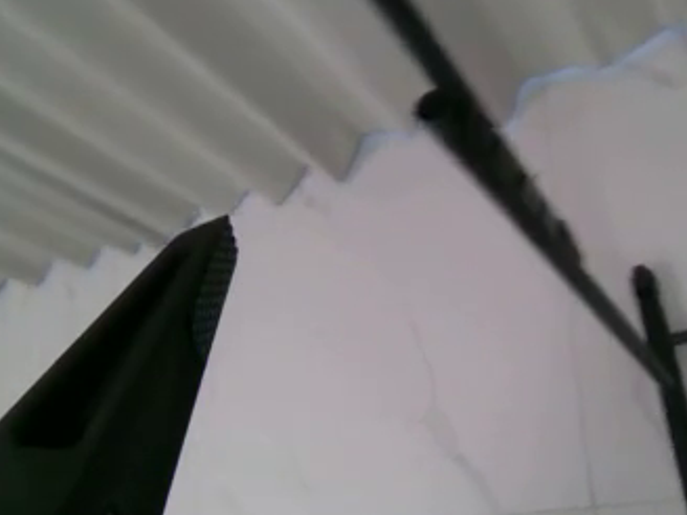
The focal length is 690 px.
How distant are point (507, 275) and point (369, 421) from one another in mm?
366

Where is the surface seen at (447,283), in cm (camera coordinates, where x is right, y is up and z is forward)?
(20.0, -5.0, 127.8)

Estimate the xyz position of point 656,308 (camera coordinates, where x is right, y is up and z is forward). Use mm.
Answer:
(480, -79, 991)

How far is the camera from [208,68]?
123.4 centimetres

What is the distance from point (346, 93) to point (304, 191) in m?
0.311

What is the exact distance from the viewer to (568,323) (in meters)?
1.101

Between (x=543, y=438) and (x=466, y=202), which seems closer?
(x=543, y=438)

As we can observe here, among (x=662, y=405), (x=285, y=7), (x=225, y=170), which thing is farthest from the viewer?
(x=225, y=170)

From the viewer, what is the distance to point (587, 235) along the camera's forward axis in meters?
1.148

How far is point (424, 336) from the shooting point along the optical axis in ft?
4.129

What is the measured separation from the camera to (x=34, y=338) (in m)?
1.931

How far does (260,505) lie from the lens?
4.286 feet

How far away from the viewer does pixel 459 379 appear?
1176 mm

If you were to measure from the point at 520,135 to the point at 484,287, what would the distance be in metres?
0.335

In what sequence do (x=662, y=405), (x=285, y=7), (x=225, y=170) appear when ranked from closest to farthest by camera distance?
(x=662, y=405), (x=285, y=7), (x=225, y=170)

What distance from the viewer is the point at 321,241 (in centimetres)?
151.7

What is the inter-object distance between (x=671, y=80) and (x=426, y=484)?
84.6 cm

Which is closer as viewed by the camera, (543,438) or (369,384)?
(543,438)

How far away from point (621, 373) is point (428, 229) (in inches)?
19.44

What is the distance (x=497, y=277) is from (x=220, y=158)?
0.632 metres

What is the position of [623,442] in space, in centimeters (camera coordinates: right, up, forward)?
(41.7, -27.7, 96.9)

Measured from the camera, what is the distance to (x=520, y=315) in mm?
1160

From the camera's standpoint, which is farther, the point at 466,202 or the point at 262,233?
the point at 262,233
